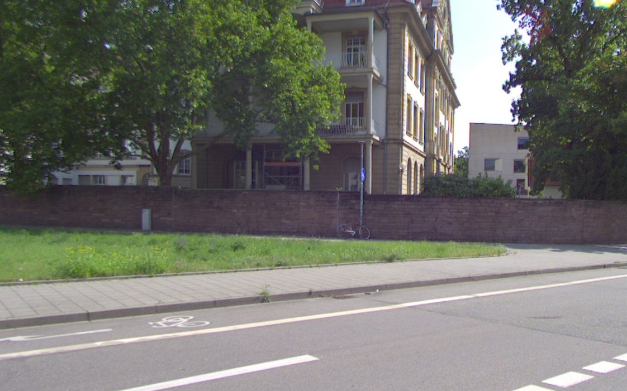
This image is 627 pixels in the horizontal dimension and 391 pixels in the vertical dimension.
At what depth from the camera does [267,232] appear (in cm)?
2867

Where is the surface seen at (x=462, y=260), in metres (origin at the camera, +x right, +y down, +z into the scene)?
(4.60, 1.91, 16.66)

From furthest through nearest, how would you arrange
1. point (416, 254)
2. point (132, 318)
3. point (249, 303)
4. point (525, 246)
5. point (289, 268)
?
point (525, 246)
point (416, 254)
point (289, 268)
point (249, 303)
point (132, 318)

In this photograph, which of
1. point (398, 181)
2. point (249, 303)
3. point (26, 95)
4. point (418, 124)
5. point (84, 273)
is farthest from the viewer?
point (418, 124)

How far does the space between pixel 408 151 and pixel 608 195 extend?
630 inches

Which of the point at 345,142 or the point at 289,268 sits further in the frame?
the point at 345,142

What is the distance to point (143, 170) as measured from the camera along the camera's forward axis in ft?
241

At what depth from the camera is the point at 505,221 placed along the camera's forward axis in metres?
27.3

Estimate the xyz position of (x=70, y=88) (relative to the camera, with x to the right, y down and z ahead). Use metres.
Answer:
(-11.68, -4.93, 28.21)

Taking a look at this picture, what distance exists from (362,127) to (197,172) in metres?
13.8

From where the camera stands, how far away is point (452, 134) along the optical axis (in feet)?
241

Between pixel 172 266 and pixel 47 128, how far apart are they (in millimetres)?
17995

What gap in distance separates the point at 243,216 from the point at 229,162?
16.0 m

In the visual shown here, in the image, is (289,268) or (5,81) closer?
(289,268)

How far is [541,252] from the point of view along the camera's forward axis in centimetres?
2058

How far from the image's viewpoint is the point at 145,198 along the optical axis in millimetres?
31217

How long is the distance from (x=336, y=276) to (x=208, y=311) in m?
4.18

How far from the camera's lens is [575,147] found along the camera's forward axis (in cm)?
3016

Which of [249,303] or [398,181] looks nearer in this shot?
[249,303]

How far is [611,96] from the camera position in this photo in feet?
97.5

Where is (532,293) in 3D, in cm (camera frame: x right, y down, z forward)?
(447, 193, 1093)

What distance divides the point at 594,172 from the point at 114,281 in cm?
2521

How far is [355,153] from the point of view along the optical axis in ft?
133
